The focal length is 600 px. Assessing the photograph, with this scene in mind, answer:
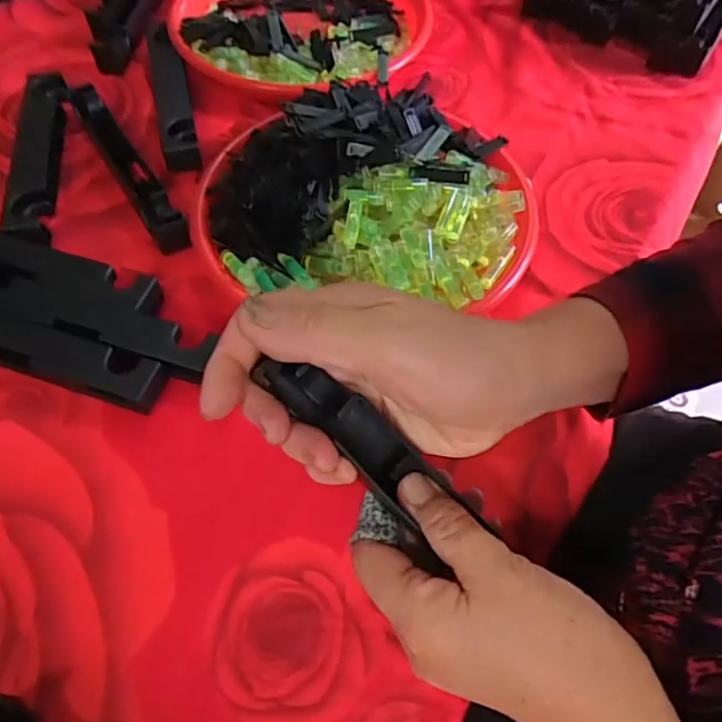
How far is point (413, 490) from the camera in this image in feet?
0.88

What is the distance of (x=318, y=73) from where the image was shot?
538 millimetres

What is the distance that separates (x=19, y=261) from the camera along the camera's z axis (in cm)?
43.2

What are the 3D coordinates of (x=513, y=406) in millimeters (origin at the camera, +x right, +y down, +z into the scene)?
(61, 18, 241)

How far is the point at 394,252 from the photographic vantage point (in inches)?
16.73

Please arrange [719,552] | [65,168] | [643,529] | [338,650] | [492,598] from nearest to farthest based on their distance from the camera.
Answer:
[492,598]
[719,552]
[338,650]
[643,529]
[65,168]

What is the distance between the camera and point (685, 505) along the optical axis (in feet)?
1.18

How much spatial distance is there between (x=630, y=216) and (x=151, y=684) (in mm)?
476

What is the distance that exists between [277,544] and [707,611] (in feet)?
0.73

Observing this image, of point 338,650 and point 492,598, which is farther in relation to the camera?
point 338,650

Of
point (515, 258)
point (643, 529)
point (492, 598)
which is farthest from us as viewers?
point (515, 258)

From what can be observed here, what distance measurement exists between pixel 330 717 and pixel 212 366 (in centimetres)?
19.5

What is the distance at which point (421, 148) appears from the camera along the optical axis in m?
0.46

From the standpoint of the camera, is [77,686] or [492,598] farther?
[77,686]

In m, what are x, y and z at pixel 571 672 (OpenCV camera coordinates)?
(0.077, 0.114, 0.218)

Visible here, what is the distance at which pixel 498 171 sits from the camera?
475 millimetres

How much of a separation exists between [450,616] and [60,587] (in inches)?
9.35

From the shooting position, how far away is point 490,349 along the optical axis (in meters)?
0.24

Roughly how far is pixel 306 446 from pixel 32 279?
0.953 ft

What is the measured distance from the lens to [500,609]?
22.7 cm

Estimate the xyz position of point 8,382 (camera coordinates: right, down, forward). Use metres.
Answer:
(-0.238, 0.014, 0.405)

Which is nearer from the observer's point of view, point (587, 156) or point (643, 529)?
point (643, 529)

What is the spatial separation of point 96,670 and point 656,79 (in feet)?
2.25
